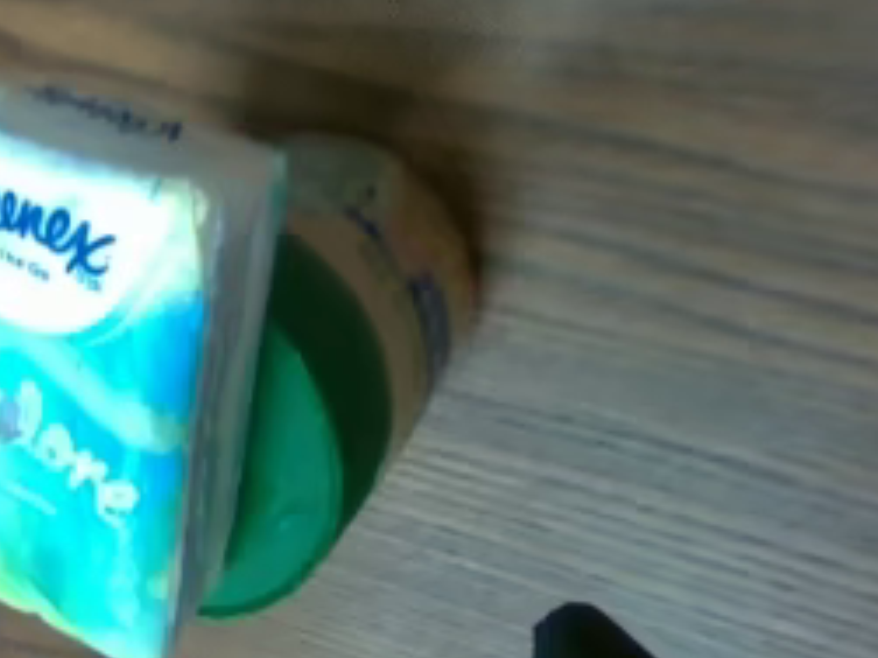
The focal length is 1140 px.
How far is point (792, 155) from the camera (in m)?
0.209
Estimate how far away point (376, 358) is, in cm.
18.4
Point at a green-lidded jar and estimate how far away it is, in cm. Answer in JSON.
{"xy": [376, 295], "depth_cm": 19.0}
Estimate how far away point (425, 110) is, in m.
0.234
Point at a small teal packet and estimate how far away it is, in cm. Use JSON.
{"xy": [71, 211], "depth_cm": 14.0}
